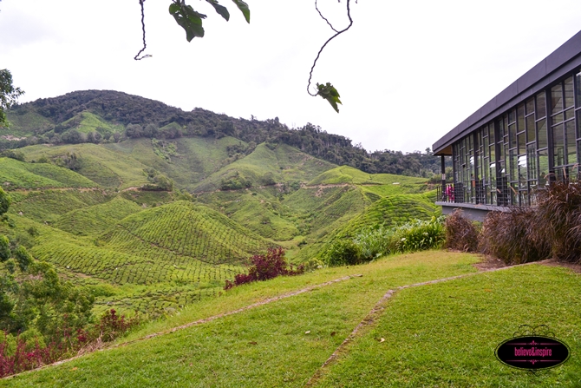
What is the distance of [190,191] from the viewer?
69.5 meters

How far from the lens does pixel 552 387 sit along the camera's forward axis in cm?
224

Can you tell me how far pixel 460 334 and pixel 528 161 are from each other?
816 centimetres

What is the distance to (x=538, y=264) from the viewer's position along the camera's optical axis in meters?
5.47

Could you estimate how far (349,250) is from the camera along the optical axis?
10.7 m

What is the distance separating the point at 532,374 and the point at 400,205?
1798 cm

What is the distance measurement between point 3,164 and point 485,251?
58111 millimetres

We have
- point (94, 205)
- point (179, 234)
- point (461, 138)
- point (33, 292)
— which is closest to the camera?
point (33, 292)

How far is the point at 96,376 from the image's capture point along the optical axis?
371cm

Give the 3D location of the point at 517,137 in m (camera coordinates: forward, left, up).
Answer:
(10.03, -6.45, 1.60)

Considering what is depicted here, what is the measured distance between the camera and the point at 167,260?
35.6 meters

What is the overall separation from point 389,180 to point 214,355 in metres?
54.2

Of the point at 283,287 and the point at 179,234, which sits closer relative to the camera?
the point at 283,287

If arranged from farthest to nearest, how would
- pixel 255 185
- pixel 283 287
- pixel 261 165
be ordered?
pixel 261 165, pixel 255 185, pixel 283 287

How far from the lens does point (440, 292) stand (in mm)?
4551

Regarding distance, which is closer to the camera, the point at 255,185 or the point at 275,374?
the point at 275,374

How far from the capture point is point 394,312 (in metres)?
4.03

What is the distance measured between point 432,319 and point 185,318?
4323mm

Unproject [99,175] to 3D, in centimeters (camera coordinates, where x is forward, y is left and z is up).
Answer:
(6044, 3275, 312)

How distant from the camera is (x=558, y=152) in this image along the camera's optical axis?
26.5 ft

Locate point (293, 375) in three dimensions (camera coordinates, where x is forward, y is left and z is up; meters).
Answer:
(3.12, -0.03, -1.60)

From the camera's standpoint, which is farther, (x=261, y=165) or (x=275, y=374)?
(x=261, y=165)

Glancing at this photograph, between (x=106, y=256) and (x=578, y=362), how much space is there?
35590mm
